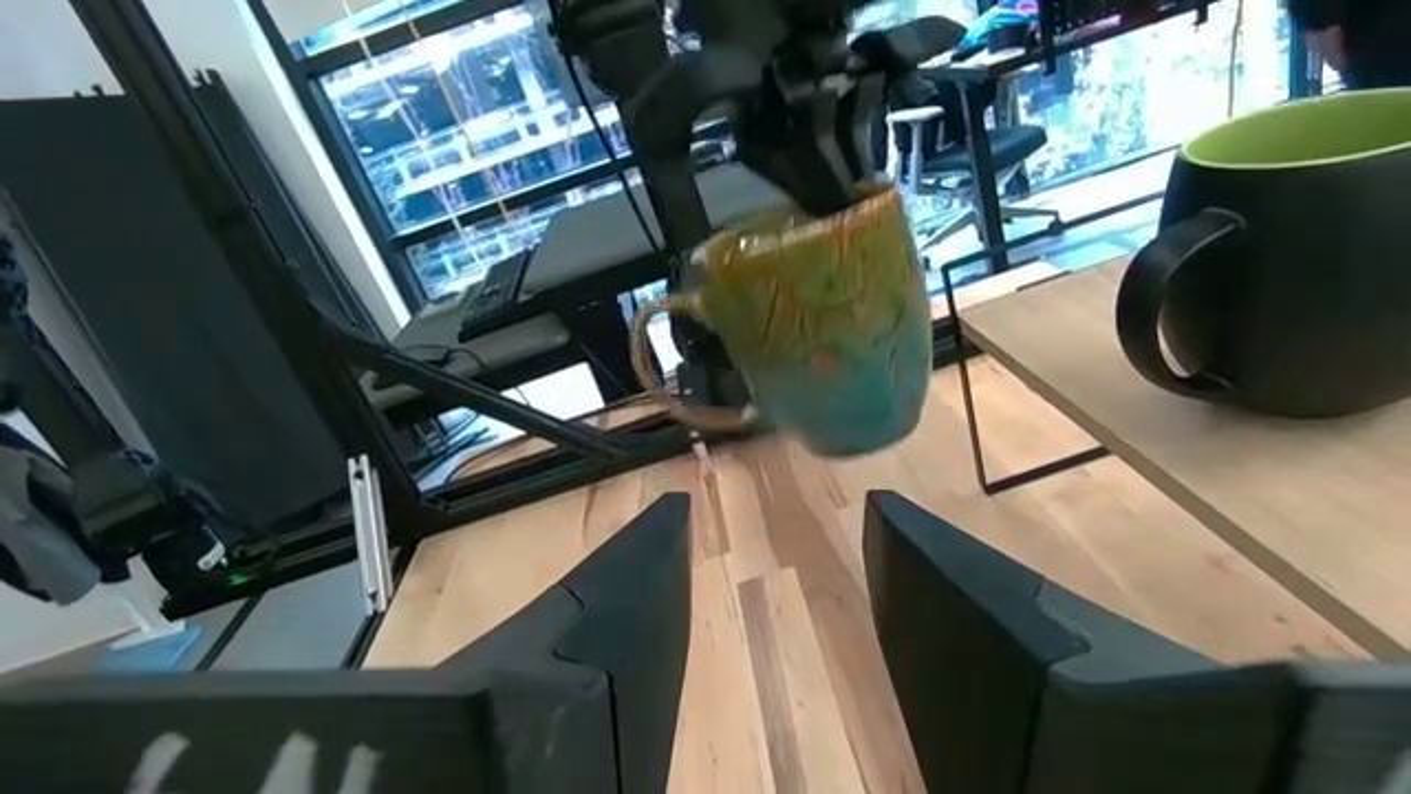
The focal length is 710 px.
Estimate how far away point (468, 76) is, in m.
3.286
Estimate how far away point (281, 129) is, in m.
3.140
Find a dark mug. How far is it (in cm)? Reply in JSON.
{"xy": [1266, 285], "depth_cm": 25.1}
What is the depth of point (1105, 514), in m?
0.482
